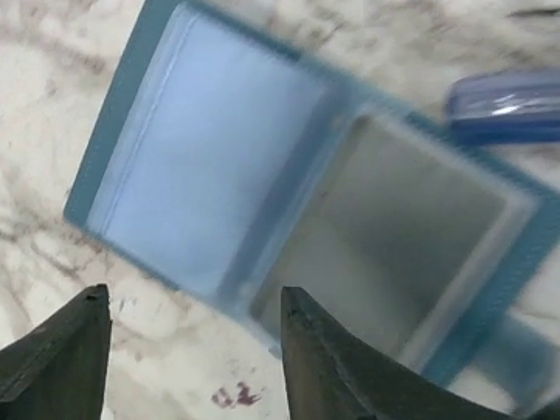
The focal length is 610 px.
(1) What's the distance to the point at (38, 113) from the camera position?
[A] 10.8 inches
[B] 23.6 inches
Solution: A
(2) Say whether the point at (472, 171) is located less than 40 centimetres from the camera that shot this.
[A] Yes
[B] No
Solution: A
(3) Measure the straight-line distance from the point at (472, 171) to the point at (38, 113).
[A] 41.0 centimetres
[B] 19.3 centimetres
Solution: B
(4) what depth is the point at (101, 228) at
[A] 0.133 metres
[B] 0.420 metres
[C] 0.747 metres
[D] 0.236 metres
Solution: D
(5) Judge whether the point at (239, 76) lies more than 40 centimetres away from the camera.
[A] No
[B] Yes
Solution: A
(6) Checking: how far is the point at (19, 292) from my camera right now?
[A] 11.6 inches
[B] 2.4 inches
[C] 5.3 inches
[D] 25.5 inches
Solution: A
